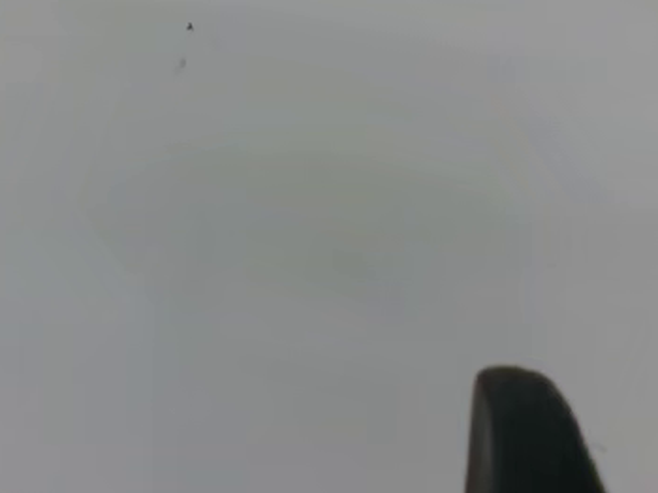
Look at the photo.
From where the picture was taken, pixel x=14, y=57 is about 55 centimeters away.
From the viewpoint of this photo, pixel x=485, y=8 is 57 centimeters away.
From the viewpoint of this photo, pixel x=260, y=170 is 53 centimeters away.
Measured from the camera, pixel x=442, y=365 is 50 centimeters away.
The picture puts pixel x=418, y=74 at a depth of 55 centimeters.
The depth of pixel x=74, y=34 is 55 centimeters.
